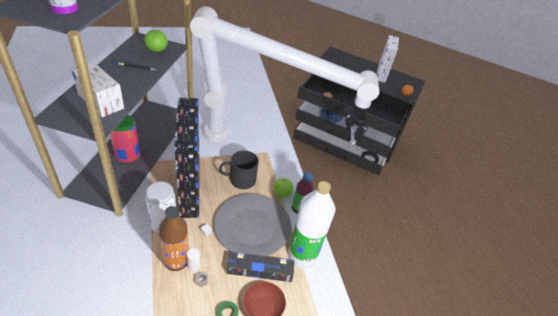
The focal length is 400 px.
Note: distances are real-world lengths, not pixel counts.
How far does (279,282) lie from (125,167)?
2.082ft

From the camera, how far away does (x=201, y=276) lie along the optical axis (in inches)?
42.23

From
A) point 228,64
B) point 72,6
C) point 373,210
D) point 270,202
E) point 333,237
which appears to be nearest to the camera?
point 72,6

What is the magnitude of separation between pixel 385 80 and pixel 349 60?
0.274 metres

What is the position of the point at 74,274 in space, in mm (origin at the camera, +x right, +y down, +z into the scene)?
(-535, 305, 1038)

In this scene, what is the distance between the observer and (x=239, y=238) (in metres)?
1.174

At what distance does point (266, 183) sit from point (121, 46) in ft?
2.142

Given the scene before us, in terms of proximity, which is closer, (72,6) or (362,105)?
(72,6)

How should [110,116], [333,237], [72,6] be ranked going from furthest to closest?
[333,237] > [110,116] > [72,6]

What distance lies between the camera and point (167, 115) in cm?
151.9

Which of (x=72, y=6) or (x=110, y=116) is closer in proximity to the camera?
(x=72, y=6)

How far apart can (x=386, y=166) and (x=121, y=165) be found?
1.649 metres

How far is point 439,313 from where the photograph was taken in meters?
1.814

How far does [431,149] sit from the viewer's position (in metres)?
2.631

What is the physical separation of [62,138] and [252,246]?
775 mm

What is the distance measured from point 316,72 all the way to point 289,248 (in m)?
0.535

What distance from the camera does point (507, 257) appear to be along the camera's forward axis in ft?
6.833

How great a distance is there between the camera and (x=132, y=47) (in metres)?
1.294

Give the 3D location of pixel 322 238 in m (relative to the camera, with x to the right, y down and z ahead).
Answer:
(0.115, 0.212, 1.045)

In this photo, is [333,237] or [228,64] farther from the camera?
[333,237]

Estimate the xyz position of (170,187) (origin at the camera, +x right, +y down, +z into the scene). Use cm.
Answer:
(-29.7, 8.0, 109.0)

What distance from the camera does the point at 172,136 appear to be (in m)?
1.441

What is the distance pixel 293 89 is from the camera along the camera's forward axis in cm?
292.2
